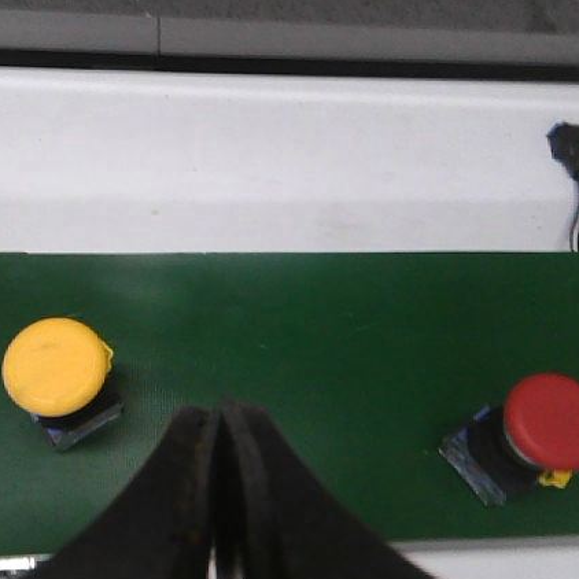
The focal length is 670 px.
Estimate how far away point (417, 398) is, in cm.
32.8
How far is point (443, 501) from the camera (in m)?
0.310
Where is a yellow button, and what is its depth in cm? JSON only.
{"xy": [56, 360], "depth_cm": 27.2}
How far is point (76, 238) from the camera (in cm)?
42.4
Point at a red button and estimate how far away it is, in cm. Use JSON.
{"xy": [556, 420], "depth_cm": 26.5}
